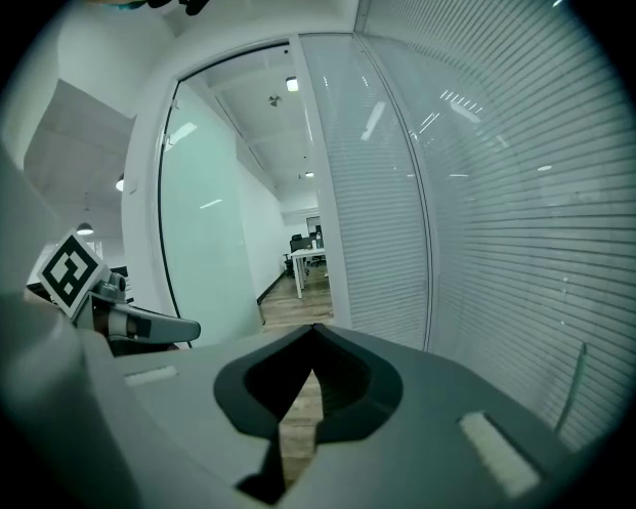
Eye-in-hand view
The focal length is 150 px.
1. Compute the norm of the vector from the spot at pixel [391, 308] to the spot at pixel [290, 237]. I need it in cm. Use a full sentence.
Measured point to point, the spot at pixel [391, 308] and the spot at pixel [290, 237] are 461.0 cm apart.
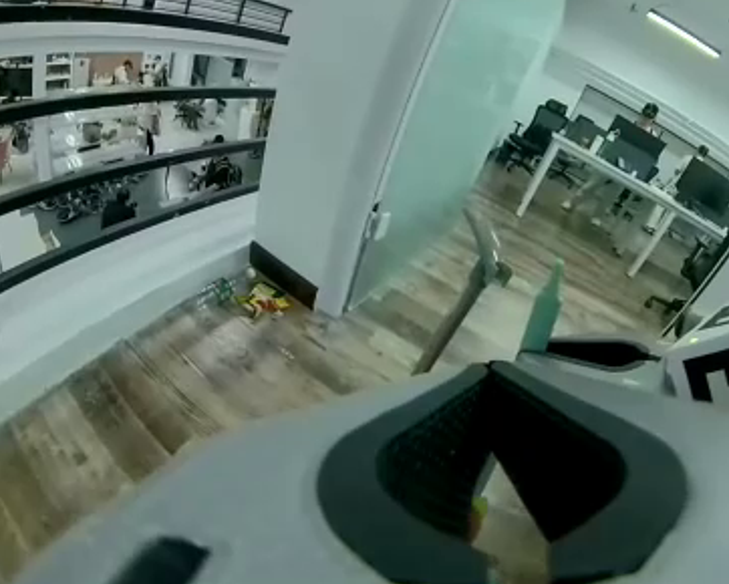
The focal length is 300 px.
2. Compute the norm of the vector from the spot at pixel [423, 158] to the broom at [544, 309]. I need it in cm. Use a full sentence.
Measured point to point, the spot at pixel [423, 158] and the broom at [544, 309] are 78.4 cm apart.
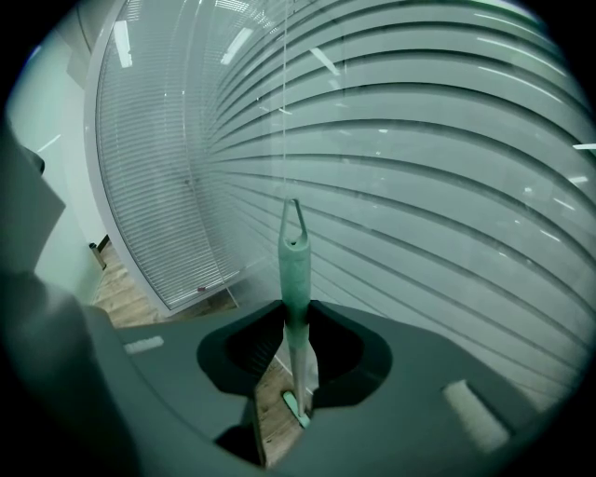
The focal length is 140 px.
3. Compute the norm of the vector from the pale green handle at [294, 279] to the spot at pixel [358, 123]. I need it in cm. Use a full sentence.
Measured point to point, the pale green handle at [294, 279] and the spot at pixel [358, 123] are 10.8 cm apart.
